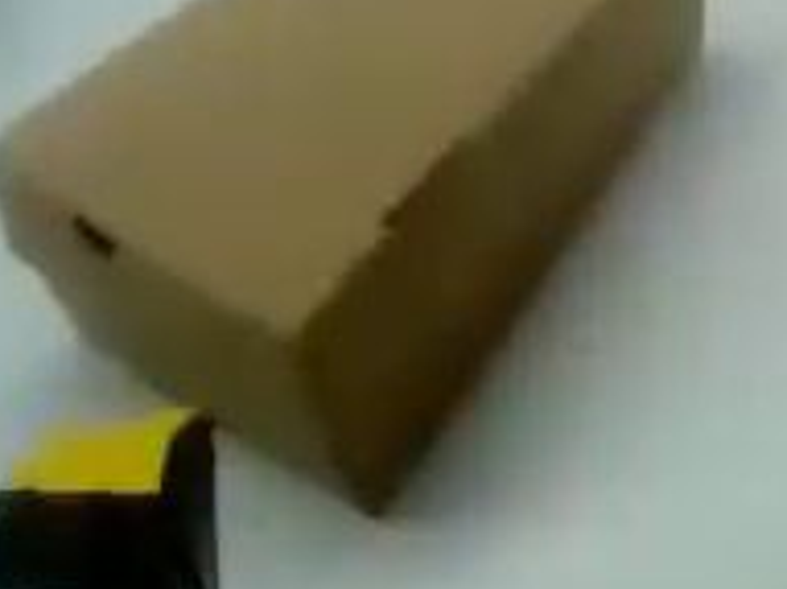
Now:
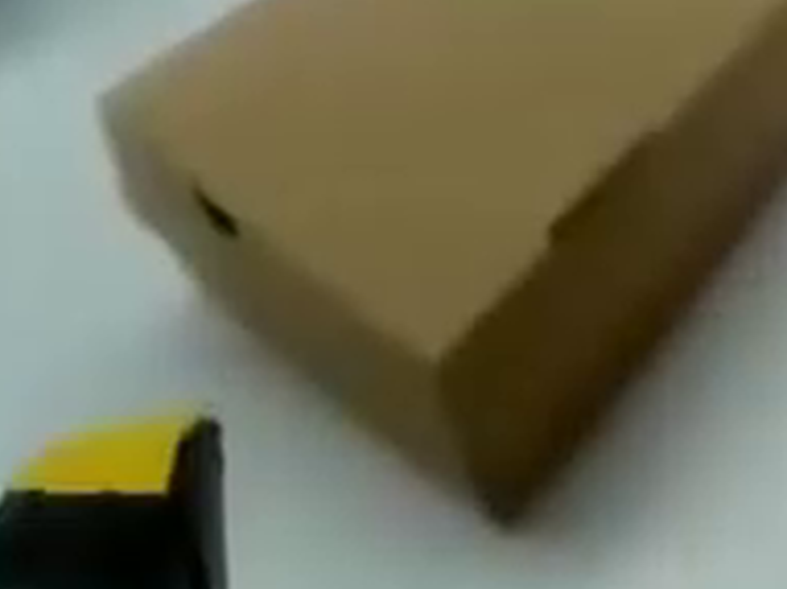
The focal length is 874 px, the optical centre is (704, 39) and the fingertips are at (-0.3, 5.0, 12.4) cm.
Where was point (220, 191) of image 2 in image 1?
[95, 214]
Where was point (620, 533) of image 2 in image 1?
[482, 517]
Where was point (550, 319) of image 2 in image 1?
[393, 307]
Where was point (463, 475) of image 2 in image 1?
[331, 470]
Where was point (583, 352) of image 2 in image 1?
[427, 353]
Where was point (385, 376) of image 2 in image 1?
[250, 380]
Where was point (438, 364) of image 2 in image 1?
[297, 342]
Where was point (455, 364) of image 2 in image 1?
[312, 342]
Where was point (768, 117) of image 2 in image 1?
[582, 131]
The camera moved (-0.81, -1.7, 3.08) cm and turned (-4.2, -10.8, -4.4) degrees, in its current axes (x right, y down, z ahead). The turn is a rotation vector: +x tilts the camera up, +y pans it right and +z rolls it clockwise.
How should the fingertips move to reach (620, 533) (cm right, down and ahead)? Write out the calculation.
Match in image 1: (482, 517)
Lens distortion: significant, but it mostly cancels in the depth
Corrected for the turn = (482, 517) rotated by (4.2, 10.8, 4.4) degrees = (625, 412)
Parallax in y = 412 − 533 = -121 px
Pixels from centre = 412 − 39 = 373 px
Depth = (focal length × move down − pixels from centre × move ahead) ÷ parallax = (874 × (-1.7) − 373 × 3.08) ÷ (-121) = (-1485.8 − 1148.84) ÷ (-121) = -2634.64 ÷ (-121) = 21.8 cm
Right of the camera ≈ -2.4 cm
Down from the camera ≈ 14.0 cm
From the fingertips = (right, down, depth) − fingertips = (-2.4, 14.0, 21.8) − (-0.3, 5.0, 12.4) = (-2.1, 9.0, 9.4) cm
Between the fingers? no
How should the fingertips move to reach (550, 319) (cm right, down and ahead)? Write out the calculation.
Match in image 1: (393, 307)
Lens distortion: significant, but it mostly cancels in the depth
Corrected for the turn = (393, 307) rotated by (4.2, 10.8, 4.4) degrees = (557, 210)
Parallax in y = 210 − 319 = -109 px
Pixels from centre = 210 − 39 = 171 px
Depth = (focal length × move down − pixels from centre × move ahead) ÷ parallax = (874 × (-1.7) − 171 × 3.08) ÷ (-109) = (-1485.8 − 526.68) ÷ (-109) = -2012.48 ÷ (-109) = 18.5 cm
Right of the camera ≈ -3.4 cm
Down from the camera ≈ 6.2 cm
From the fingertips = (right, down, depth) − fingertips = (-3.4, 6.2, 18.5) − (-0.3, 5.0, 12.4) = (-3.1, 1.2, 6.1) cm
Between the fingers? no
